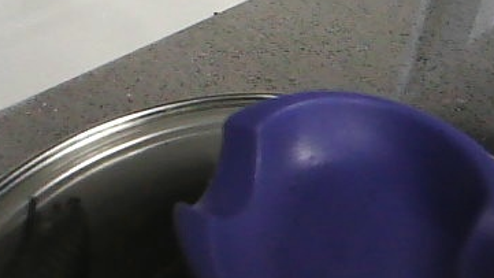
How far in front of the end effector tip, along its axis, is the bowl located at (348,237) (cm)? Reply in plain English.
The remaining forward travel before the fingers are even with the bowl located at (348,237) is 0.6cm.
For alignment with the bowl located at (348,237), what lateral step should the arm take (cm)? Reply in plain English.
Compared with the fingertips, the bowl located at (348,237) sits off to the side by 0.7cm to the right.
